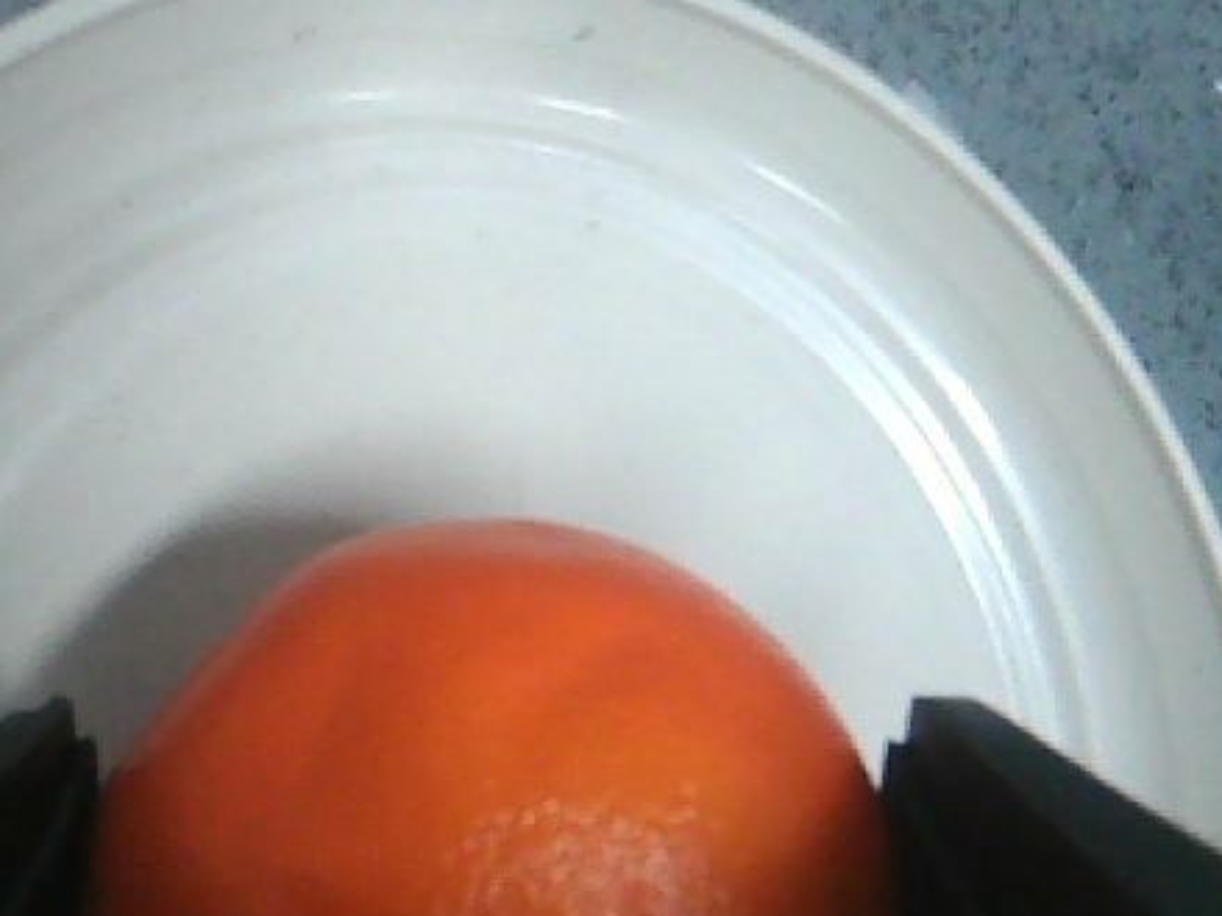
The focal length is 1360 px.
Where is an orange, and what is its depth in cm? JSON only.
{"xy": [485, 889], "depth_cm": 8.9}
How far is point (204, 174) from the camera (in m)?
0.151
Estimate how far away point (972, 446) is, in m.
0.192
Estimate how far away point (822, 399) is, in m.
0.191
